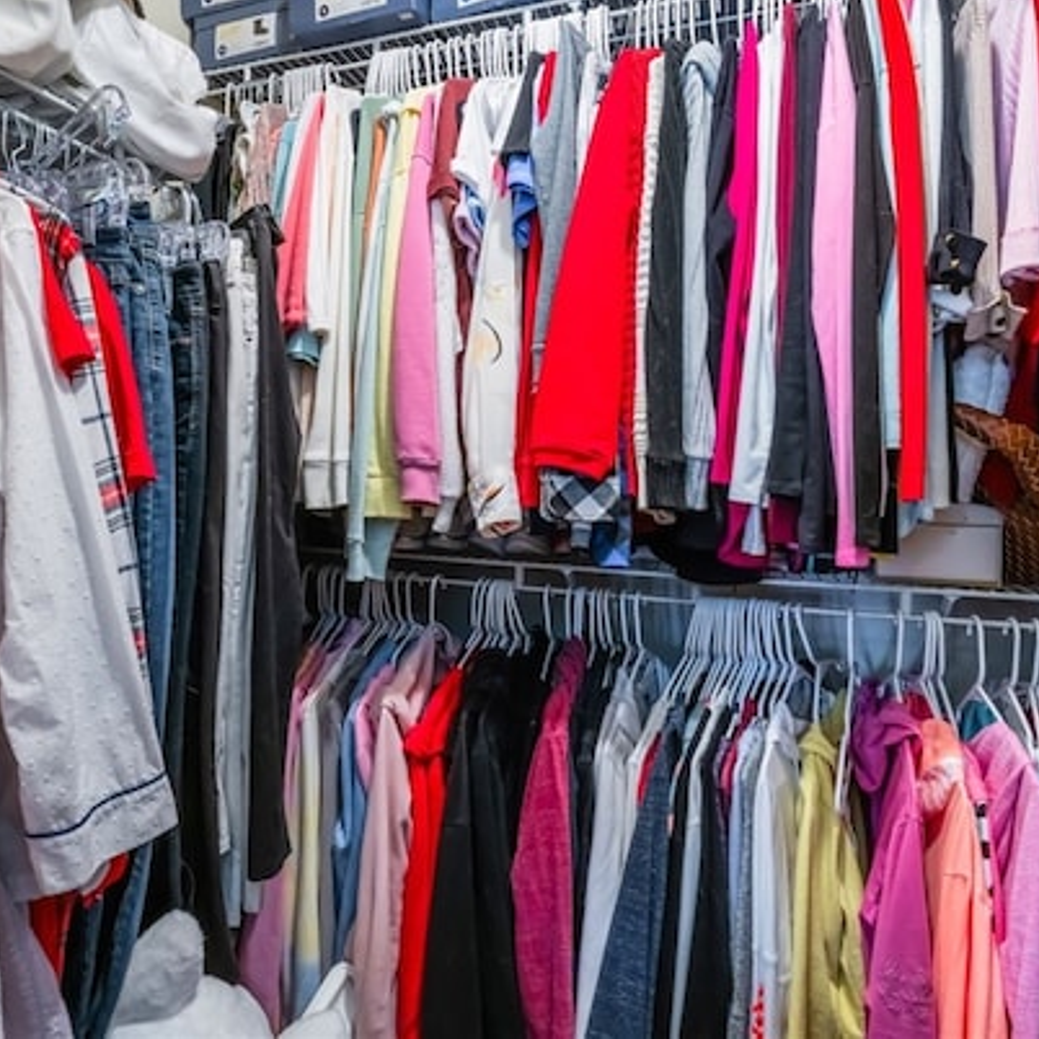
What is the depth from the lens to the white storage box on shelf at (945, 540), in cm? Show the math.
Edges: (875, 559), (1002, 566)
True size parallel to the image plane ≈ 17.3 cm
Apparent size = √((1002 - 875)² + (566 - 559)²) = 127 px
Focal length ≈ 890 px
Depth = focal length × true size / apparent size = 890 × 17.3 / 127 = 121.2 cm
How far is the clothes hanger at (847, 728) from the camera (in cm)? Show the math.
Edges: (855, 613), (841, 816)
True size parallel to the image plane ≈ 27.1 cm
Apparent size = √((855 - 841)² + (816 - 613)²) = 203 px
Depth = focal length × true size / apparent size = 890 × 27.1 / 203 = 118.8 cm
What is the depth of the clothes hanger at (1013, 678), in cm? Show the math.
Edges: (1012, 619), (1026, 753)
True size parallel to the image plane ≈ 18.5 cm
Apparent size = √((1026 - 1012)² + (753 - 619)²) = 135 px
Depth = focal length × true size / apparent size = 890 × 18.5 / 135 = 122.0 cm
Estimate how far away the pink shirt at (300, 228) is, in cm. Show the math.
Edges: (310, 99), (290, 336)
True size parallel to the image plane ≈ 36.4 cm
Apparent size = √((310 - 290)² + (336 - 99)²) = 238 px
Depth = focal length × true size / apparent size = 890 × 36.4 / 238 = 136.1 cm
